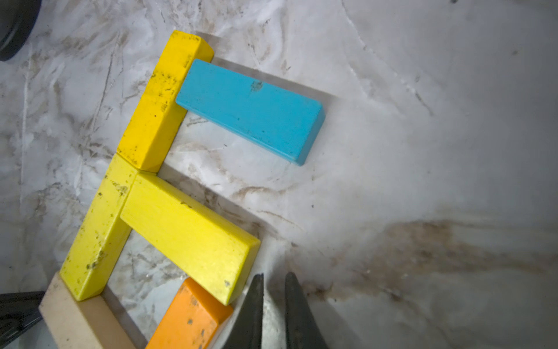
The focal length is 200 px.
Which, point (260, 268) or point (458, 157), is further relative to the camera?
point (260, 268)

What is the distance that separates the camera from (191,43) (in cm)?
12.8

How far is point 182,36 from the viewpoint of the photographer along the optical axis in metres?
0.133

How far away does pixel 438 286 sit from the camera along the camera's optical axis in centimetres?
7.8

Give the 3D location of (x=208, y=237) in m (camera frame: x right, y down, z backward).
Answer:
(-0.034, 0.031, -0.101)

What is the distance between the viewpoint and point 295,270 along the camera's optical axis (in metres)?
0.098

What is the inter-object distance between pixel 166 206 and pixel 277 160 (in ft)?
0.228

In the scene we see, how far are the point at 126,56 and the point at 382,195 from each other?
0.227 meters

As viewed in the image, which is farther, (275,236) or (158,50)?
(158,50)

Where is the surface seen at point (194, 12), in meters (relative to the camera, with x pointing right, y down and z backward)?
(-0.063, -0.118, -0.153)

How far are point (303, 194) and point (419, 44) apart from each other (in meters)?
0.089

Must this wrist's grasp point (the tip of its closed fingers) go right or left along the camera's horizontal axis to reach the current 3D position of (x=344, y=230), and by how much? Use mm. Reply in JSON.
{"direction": "right", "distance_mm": 32}

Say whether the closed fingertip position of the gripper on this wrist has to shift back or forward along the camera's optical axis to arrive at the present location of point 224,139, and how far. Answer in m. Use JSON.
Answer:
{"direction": "forward", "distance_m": 0.030}

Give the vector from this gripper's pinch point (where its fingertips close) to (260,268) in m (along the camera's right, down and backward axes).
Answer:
(-0.008, -0.003, -0.009)

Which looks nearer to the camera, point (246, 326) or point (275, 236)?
point (246, 326)

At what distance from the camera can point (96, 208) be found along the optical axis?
0.133 metres

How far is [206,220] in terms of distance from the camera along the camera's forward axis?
0.103 m

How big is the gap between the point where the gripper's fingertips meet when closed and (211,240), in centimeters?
3.8

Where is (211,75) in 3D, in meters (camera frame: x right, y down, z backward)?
(-0.038, -0.055, -0.117)

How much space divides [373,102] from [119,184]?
0.529 feet

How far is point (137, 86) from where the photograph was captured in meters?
0.163

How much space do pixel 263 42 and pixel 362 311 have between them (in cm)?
14.8

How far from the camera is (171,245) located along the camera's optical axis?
108mm

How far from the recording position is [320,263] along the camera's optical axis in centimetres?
9.5

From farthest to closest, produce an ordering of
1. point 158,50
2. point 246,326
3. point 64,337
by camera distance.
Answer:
1. point 158,50
2. point 64,337
3. point 246,326

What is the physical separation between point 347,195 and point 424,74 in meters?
0.064

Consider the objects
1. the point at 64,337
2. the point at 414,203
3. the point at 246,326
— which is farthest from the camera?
the point at 64,337
